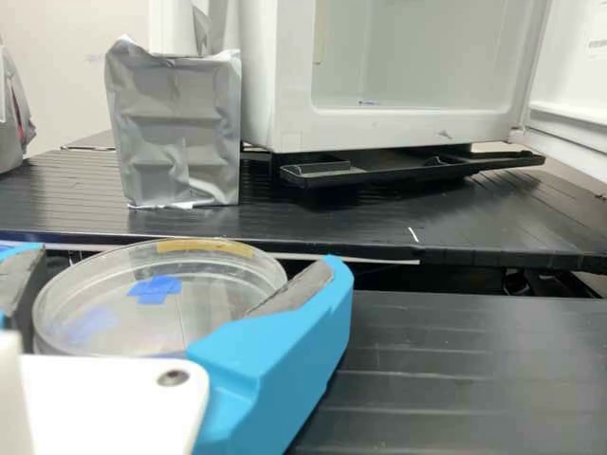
<question>Along the viewing direction, how far away is point [526, 391]?
A: 42.7 centimeters B: 8.0 centimeters C: 24.5 centimeters D: 14.0 centimeters</question>
<answer>D</answer>
<question>How much farther off is point [168, 154] than point [441, 437]?
A: 71.4 centimeters B: 10.3 centimeters C: 37.5 centimeters D: 19.7 centimeters</question>
<answer>D</answer>
<question>How far does point [374, 137] lie from the point of view of this shot?
A: 18.0 centimeters B: 38.5 centimeters</question>
<answer>B</answer>
